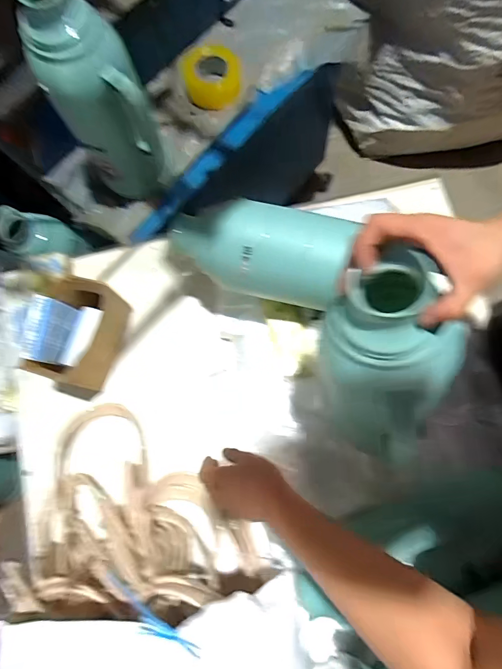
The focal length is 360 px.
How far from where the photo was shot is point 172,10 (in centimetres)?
88.1

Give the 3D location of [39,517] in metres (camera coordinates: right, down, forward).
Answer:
(-0.365, 0.324, 0.634)

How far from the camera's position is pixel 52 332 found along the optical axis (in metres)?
0.658

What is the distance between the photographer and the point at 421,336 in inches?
12.12

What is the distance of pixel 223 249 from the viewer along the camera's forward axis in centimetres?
58.0

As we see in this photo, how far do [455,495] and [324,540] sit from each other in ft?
1.077

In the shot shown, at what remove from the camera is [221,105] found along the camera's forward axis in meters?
0.932

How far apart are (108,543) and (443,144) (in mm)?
1738

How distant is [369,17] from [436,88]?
0.424 meters

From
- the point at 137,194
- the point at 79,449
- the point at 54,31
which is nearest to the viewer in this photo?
the point at 54,31

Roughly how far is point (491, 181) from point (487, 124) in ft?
0.990

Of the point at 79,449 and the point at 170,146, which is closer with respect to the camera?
the point at 79,449

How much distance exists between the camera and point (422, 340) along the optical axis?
12.14 inches

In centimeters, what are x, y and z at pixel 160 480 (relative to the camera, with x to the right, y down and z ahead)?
(-16.4, 27.4, 66.1)

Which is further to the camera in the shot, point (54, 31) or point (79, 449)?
point (79, 449)

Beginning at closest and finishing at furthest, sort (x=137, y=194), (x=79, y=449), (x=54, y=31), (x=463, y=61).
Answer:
(x=54, y=31)
(x=79, y=449)
(x=137, y=194)
(x=463, y=61)

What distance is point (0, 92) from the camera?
76.7 centimetres

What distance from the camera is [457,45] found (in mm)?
1098

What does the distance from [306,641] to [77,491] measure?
0.488 m

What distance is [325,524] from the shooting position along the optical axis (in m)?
0.355

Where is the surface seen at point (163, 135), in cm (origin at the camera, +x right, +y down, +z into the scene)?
(-19.4, -44.8, 88.7)

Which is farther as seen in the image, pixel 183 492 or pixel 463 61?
pixel 463 61

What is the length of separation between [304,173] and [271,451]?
124.8 centimetres
